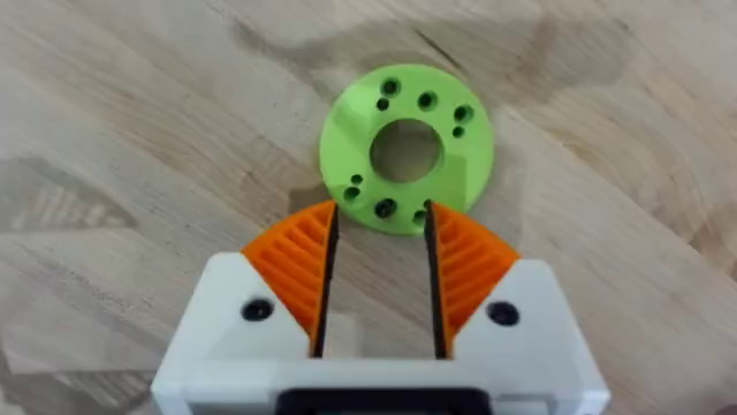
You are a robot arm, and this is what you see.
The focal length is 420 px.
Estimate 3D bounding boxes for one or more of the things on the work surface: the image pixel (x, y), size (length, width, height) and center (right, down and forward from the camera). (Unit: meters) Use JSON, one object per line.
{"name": "green plastic disc", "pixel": [462, 170], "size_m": [0.086, 0.083, 0.022], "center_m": [0.019, -0.031, 0.222]}

